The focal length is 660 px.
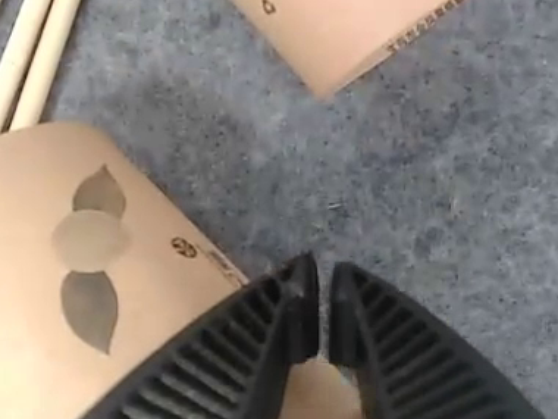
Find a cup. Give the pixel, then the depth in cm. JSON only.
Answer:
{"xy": [0, 278], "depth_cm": 12.9}

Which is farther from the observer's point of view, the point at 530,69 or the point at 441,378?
the point at 530,69

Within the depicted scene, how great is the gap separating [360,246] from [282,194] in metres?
0.024

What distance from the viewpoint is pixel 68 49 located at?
0.184m

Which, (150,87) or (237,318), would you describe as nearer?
(237,318)

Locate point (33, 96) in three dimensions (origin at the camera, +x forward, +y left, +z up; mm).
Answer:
(180, 63, 29)

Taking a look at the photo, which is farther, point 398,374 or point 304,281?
point 304,281

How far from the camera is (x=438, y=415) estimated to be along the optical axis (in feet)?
0.296

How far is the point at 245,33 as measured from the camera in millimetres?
178

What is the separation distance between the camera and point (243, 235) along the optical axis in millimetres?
176

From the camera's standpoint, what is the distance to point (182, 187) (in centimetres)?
17.9

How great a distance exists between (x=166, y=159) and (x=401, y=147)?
0.062m

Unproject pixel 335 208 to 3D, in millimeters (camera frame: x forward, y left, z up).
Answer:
(173, -15, 0)

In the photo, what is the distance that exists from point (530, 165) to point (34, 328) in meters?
0.121

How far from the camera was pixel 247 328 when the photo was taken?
0.115 m

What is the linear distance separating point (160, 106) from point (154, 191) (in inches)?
1.56

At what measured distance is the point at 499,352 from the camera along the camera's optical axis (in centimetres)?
16.8

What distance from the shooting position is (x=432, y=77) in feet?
0.562
